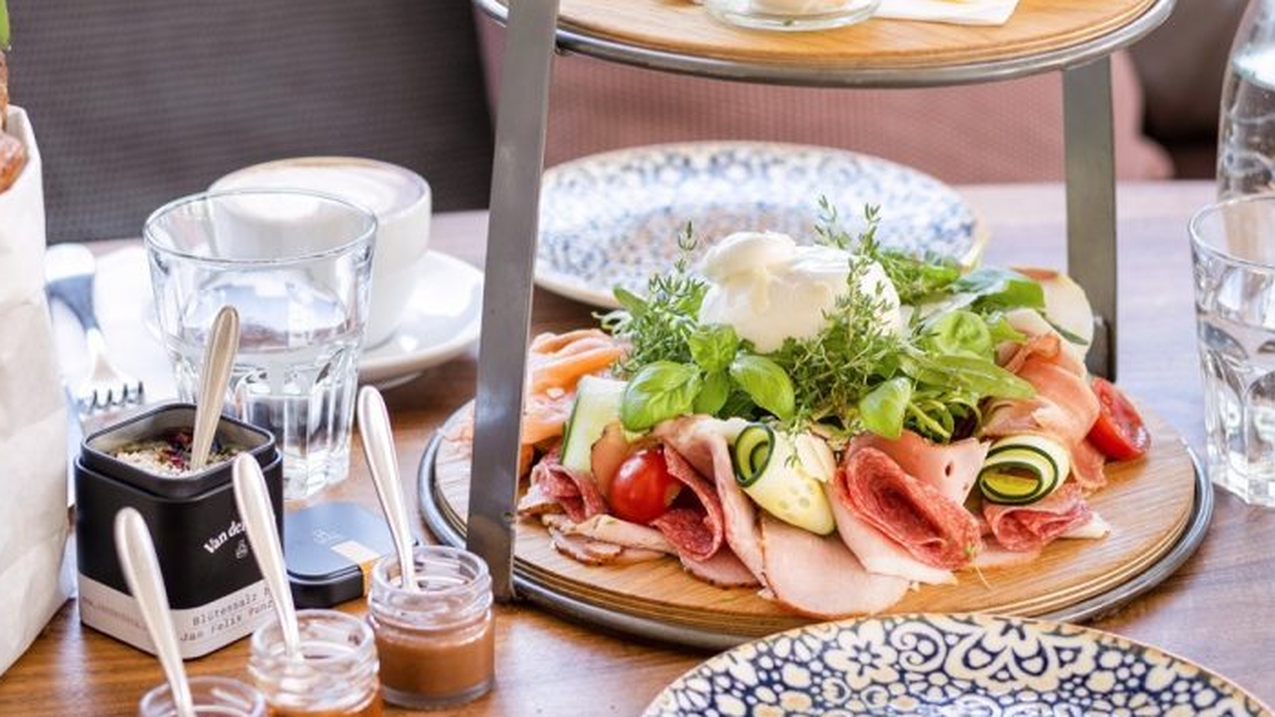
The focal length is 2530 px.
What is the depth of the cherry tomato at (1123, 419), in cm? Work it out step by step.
Edge pixels: (1110, 380), (1110, 461)
Actual size ≈ 4.4 cm
Size in pixels = 461 − 380 = 81 px
Distance from the camera = focal length × actual size ÷ size in pixels = 2530 × 4.4 ÷ 81 = 137.4 cm
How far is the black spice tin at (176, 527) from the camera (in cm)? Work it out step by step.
Edge pixels: (186, 402), (186, 658)
Actual size ≈ 12.2 cm
Size in pixels = 658 − 402 = 256 px
Distance from the camera = focal length × actual size ÷ size in pixels = 2530 × 12.2 ÷ 256 = 120.6 cm
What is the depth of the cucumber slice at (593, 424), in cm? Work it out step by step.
Edge pixels: (605, 375), (577, 474)
Actual size ≈ 5.4 cm
Size in pixels = √((605 − 577)² + (474 − 375)²) = 103 px
Distance from the camera = focal length × actual size ÷ size in pixels = 2530 × 5.4 ÷ 103 = 132.6 cm
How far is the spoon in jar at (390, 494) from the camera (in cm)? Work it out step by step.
Edge pixels: (365, 385), (410, 577)
Actual size ≈ 9.5 cm
Size in pixels = √((410 − 365)² + (577 − 385)²) = 197 px
Distance from the camera = focal length × actual size ÷ size in pixels = 2530 × 9.5 ÷ 197 = 122.0 cm
